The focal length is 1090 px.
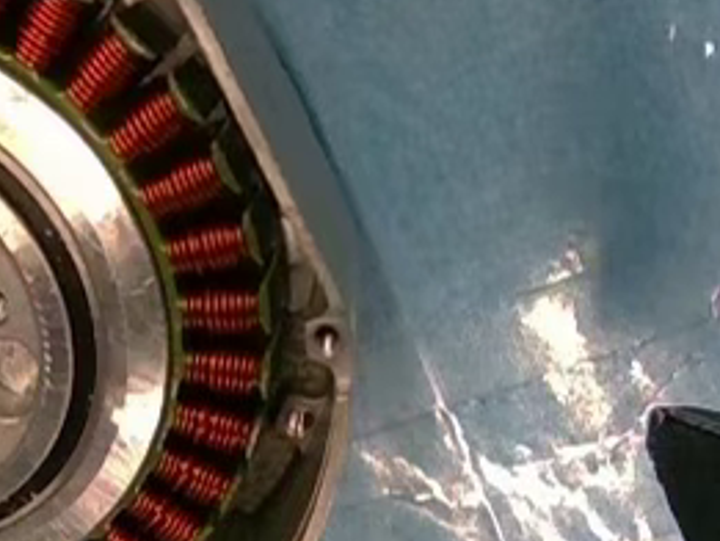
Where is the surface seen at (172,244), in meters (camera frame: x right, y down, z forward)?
(-0.018, -0.002, 0.101)

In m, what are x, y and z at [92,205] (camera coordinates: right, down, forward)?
(-0.025, -0.006, 0.098)

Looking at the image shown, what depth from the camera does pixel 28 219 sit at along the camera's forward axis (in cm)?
9.8

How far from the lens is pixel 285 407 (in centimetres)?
11.3

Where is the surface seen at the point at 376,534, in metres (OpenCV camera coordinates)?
(0.002, 0.034, 0.137)

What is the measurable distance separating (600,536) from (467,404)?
2.4 cm

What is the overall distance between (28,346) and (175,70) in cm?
3.0

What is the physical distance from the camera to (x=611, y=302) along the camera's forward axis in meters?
0.12

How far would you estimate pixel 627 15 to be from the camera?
0.11 meters

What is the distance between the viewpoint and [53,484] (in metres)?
0.11

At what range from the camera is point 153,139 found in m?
0.10

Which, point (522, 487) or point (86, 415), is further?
point (522, 487)

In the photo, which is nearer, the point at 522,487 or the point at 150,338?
the point at 150,338

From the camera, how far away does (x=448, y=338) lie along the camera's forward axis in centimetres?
12.7

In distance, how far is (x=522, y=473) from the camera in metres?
0.13

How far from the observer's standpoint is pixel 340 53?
0.381ft

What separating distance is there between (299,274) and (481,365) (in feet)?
0.10
